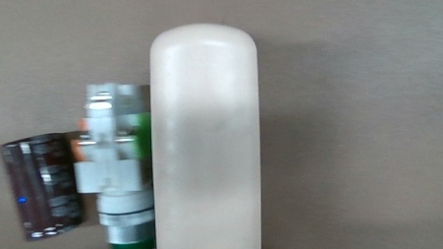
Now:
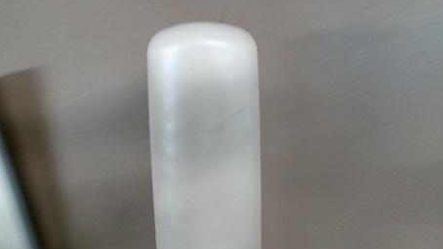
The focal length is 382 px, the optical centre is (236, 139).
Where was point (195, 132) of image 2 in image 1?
moved
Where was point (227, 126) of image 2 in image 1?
moved
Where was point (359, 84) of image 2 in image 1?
out of view
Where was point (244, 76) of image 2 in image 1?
moved
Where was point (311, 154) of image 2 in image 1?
[343, 77]
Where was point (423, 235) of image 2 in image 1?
out of view
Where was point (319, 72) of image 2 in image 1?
out of view
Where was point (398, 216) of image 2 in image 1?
out of view
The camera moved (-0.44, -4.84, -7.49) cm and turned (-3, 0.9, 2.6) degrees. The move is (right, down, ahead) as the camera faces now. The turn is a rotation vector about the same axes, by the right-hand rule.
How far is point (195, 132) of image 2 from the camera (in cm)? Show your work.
Match in image 1: it moved, so can't triangulate
Estimated depth ≈ 12.2 cm
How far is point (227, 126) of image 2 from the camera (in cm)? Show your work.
Match in image 1: it moved, so can't triangulate
Estimated depth ≈ 12.3 cm
